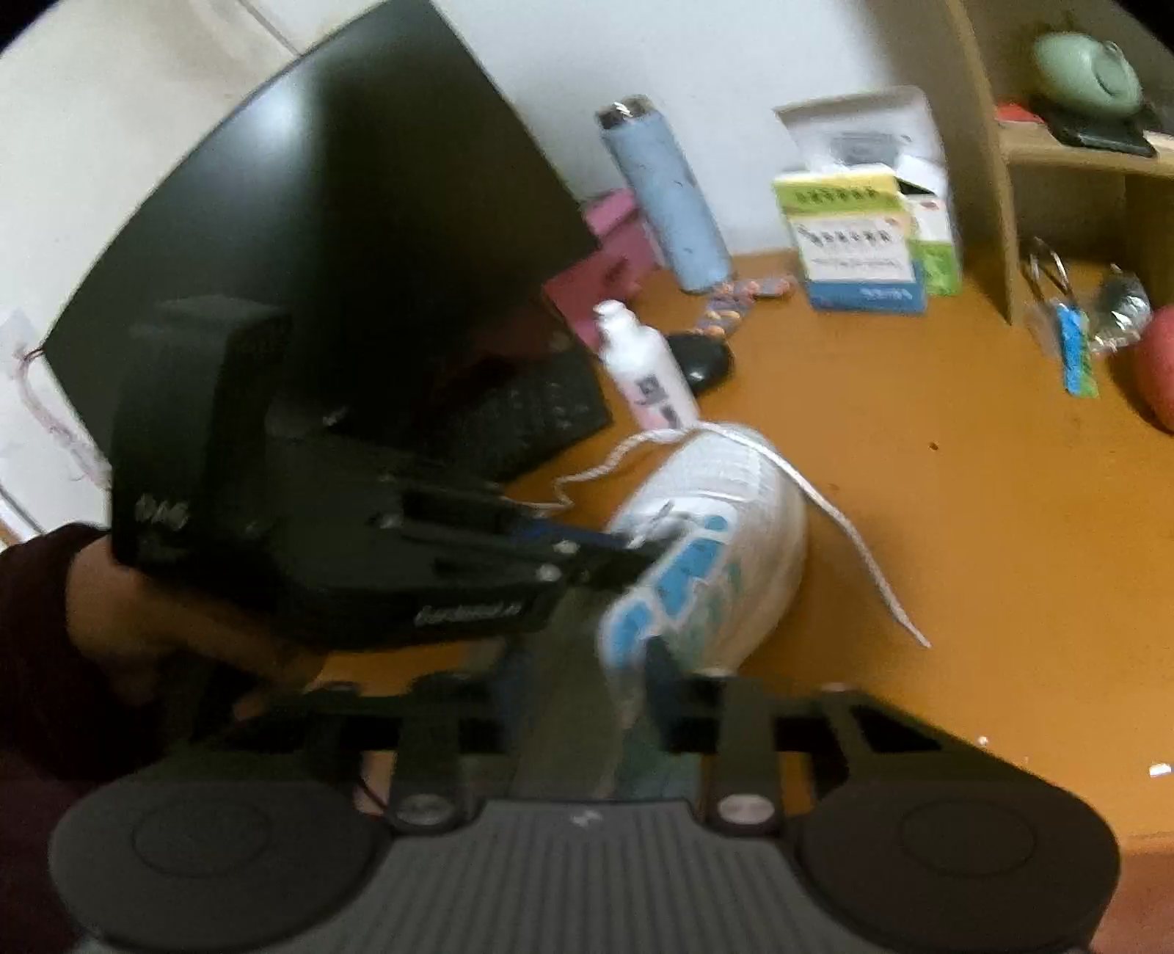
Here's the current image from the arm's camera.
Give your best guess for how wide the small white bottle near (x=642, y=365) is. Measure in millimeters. Roughly 43 mm
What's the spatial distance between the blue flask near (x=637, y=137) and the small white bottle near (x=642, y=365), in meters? Roughly 0.26 m
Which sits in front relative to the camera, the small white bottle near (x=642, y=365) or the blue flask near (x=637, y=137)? The small white bottle
